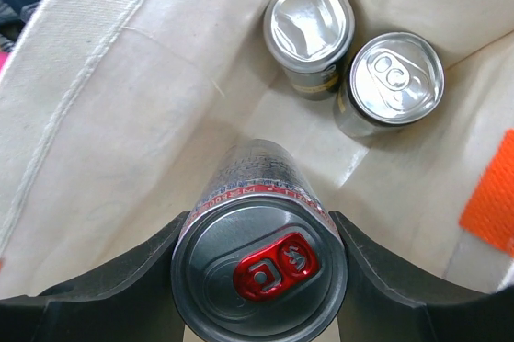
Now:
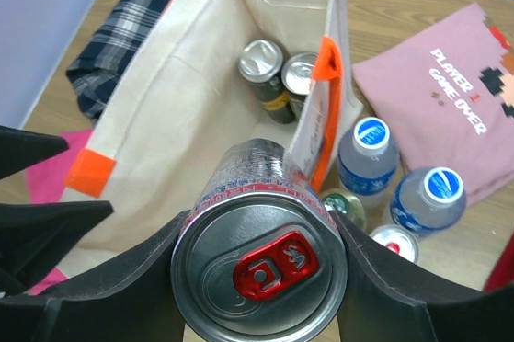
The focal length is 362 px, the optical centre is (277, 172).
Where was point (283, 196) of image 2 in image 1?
moved
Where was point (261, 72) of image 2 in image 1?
[310, 56]
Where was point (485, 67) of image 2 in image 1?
out of view
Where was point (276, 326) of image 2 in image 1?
moved
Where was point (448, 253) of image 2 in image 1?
hidden
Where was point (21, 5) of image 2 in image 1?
out of view
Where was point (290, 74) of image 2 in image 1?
[363, 66]
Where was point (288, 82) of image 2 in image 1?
[357, 87]
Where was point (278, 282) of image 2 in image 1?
moved
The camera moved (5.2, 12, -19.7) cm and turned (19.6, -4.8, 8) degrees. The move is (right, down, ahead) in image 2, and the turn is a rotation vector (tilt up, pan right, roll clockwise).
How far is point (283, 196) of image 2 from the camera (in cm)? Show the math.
In image 1: it moved, so can't triangulate
Depth: about 10.1 cm
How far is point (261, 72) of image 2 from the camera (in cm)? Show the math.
In image 1: (310, 56)
Lens distortion: small
Corrected for the turn = (310, 56) rotated by (-19.6, 4.8, -8) degrees = (331, 177)
Shift in y = 177 - 72 = 105 px
Pixels from centre = 177 - 172 = 5 px
Depth = (focal length * move down - pixels from centre * move ahead) / shift = (362 * 12 - 5 * (-19.7)) / 105 = (4344 - (-98.5)) / 105 = 4442.5 / 105 = 42.3 cm
